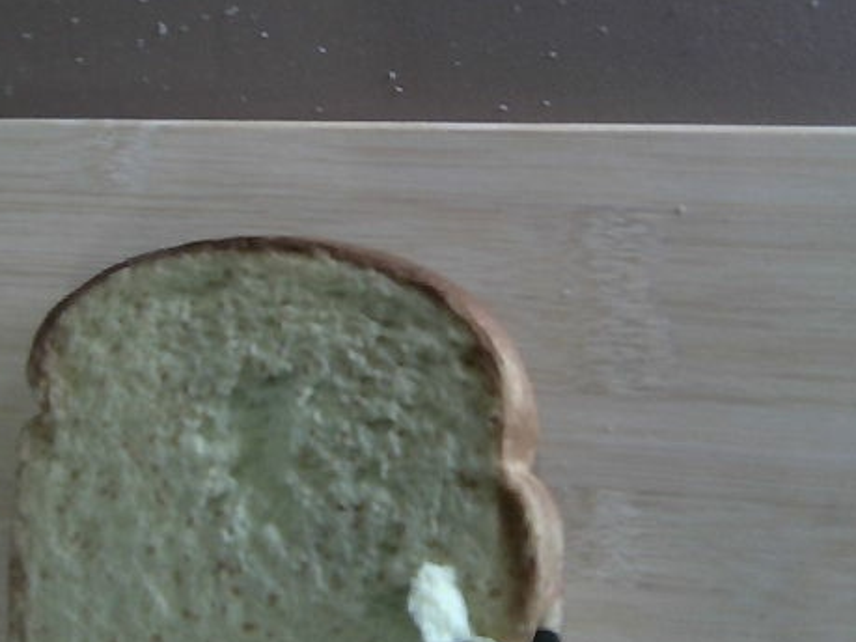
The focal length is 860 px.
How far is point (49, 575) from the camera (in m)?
0.164
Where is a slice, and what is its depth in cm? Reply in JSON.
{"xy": [282, 422], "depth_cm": 15.8}
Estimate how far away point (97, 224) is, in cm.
19.6
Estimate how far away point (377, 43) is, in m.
0.204
